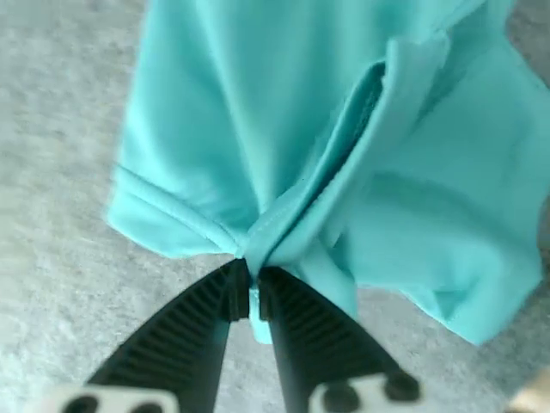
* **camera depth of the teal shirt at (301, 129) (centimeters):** 17.2
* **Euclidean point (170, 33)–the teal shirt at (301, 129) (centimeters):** 7.3
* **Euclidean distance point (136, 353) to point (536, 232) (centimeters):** 15.5
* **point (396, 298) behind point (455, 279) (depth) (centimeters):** 3.1
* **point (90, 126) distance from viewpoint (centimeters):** 21.2
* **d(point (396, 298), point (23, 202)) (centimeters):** 22.1
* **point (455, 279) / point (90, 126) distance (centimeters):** 19.6
